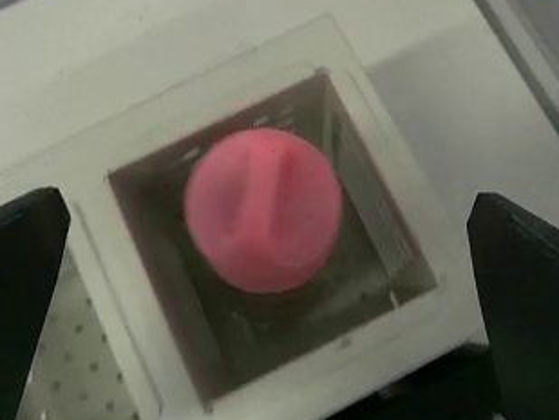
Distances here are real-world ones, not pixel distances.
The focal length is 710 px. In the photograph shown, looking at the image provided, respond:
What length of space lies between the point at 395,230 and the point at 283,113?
0.172ft

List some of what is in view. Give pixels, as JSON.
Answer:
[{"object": "white mesh tray", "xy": [76, 373]}]

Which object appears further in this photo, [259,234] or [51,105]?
[51,105]

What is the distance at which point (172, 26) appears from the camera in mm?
358

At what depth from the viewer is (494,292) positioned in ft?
0.438

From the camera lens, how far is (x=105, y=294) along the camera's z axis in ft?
0.683

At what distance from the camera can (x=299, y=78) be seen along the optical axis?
21.8 centimetres

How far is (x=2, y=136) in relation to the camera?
352mm

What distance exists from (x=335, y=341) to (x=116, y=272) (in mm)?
66

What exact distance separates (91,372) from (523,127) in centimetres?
23.4

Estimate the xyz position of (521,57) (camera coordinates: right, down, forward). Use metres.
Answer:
(0.126, -0.079, 0.360)

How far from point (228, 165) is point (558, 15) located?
0.837 feet

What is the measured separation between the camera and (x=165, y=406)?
0.202 meters

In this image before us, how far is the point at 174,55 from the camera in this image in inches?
13.97

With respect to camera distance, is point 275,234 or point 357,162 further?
point 357,162

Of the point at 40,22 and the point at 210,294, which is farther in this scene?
the point at 40,22

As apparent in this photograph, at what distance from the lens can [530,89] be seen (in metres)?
0.354

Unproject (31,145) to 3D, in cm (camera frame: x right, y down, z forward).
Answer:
(-12.2, -3.2, 34.9)
